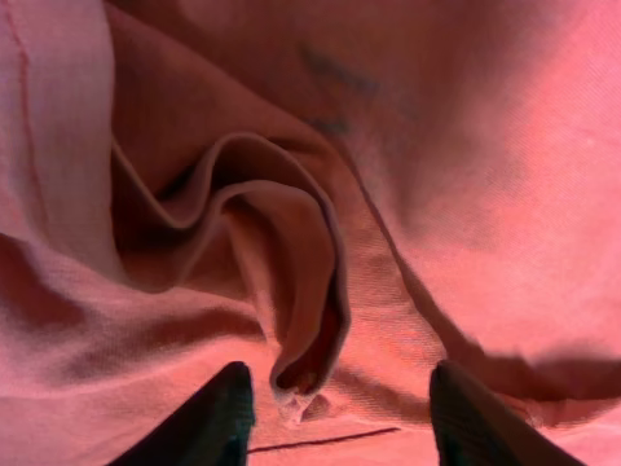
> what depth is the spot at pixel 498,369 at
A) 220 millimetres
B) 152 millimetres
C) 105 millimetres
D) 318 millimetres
B) 152 millimetres
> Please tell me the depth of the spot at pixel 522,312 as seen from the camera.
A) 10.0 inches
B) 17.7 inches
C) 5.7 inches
C) 5.7 inches
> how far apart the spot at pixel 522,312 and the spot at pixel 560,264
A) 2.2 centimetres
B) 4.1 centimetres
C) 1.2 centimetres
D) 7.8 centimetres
A) 2.2 centimetres
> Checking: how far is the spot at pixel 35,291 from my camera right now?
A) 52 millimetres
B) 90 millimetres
B) 90 millimetres
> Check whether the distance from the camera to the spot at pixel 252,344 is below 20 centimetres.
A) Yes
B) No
A) Yes
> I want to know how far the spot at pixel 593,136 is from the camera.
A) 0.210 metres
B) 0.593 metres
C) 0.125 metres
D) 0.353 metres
C) 0.125 metres
